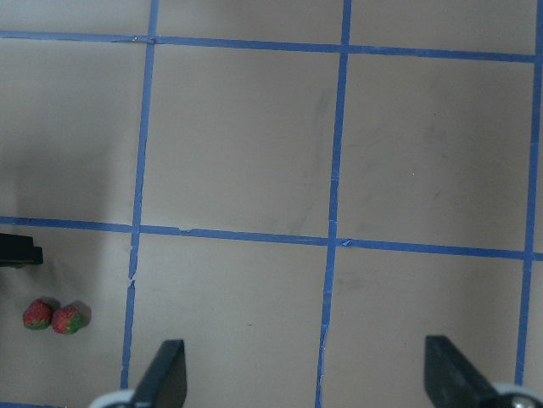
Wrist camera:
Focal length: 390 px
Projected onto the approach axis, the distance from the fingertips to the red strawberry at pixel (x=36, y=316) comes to 11.7 in.
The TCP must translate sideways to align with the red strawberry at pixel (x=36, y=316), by 11.7 in to the left.
